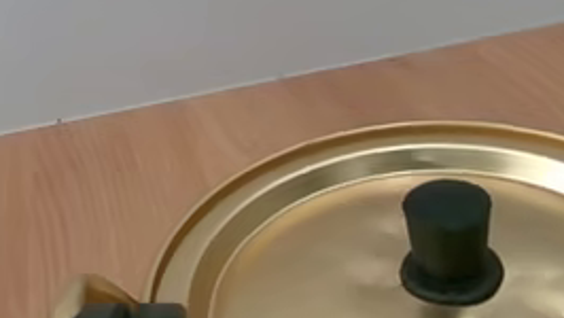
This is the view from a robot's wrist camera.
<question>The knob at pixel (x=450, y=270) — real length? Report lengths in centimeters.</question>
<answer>I'd put the knob at pixel (x=450, y=270) at 3.2 centimeters.</answer>
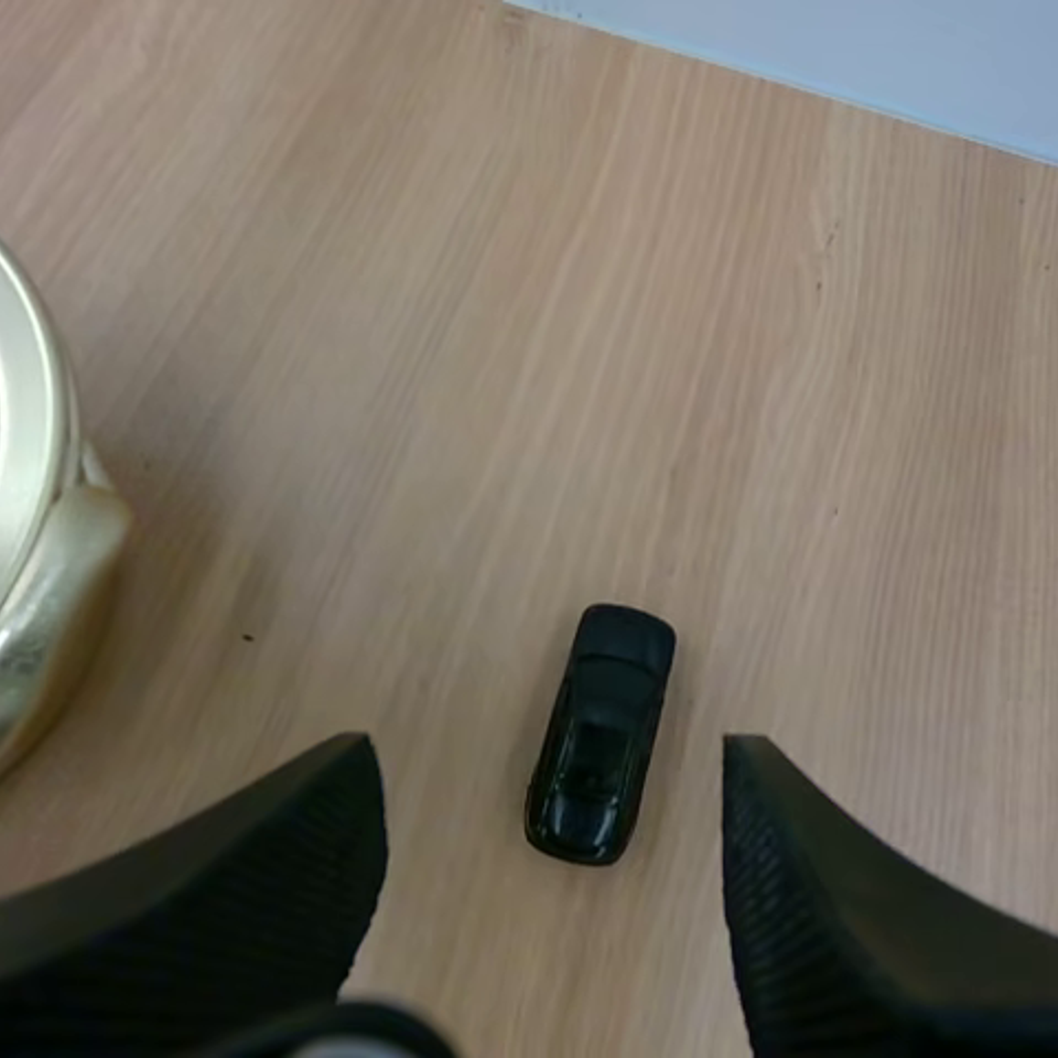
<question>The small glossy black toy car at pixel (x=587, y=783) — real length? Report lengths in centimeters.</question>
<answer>I'd put the small glossy black toy car at pixel (x=587, y=783) at 6.6 centimeters.</answer>
